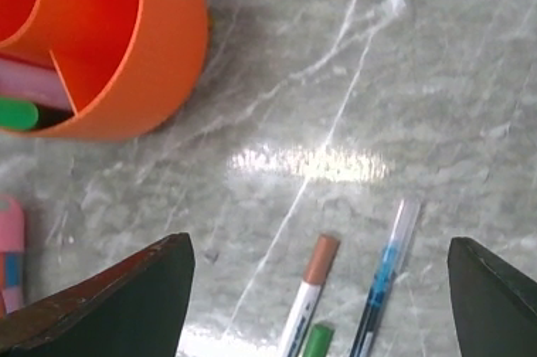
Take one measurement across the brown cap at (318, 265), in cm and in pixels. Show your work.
Real size ~ 3.1 cm
Endpoints: (312, 283), (331, 236)
Apparent size = sqrt((331 - 312)**2 + (283 - 236)**2) = 51 px
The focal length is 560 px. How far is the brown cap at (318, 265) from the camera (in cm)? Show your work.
Distance = focal length * real size / apparent size = 560 * 3.1 / 51 = 34.0 cm
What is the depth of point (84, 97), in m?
0.317
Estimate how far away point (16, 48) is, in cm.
29.5
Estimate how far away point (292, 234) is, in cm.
35.6
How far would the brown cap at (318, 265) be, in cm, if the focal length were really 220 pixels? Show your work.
Distance = focal length * real size / apparent size = 220 * 3.1 / 51 = 13.4 cm
